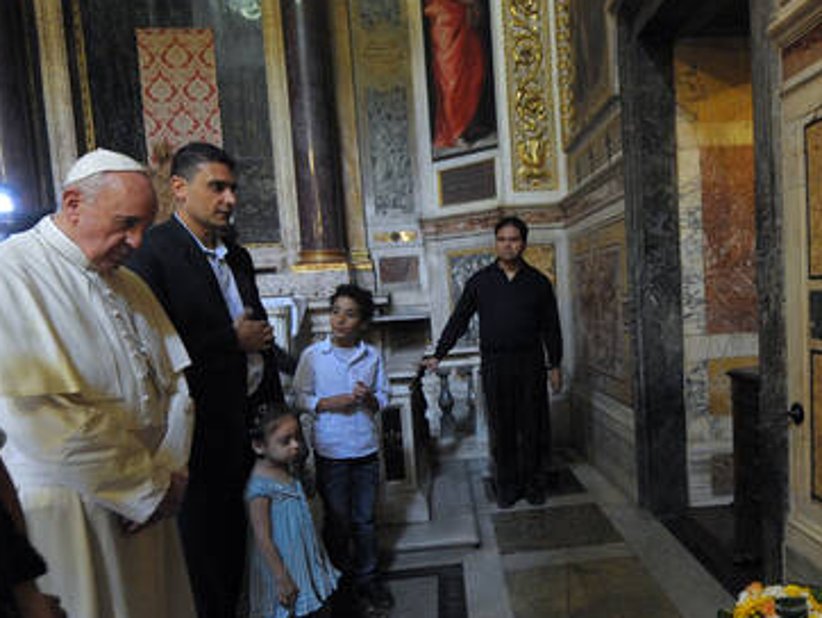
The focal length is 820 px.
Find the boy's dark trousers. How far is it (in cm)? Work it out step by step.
Pixel: (350, 514)
Edge pixels: (346, 460), (359, 587)
Size in pixels = sqrt((359 - 346)^2 + (587 - 460)^2) = 128 px
Actual size: about 53.0 cm
Depth = focal length * actual size / size in pixels = 820 * 53.0 / 128 = 339.5 cm
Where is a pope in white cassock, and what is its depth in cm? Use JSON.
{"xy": [103, 485], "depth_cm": 182.4}
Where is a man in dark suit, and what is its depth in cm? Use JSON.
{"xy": [219, 403], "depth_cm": 255.8}
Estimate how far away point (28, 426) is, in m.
1.773
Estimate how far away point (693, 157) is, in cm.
400.6
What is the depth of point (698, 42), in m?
3.969
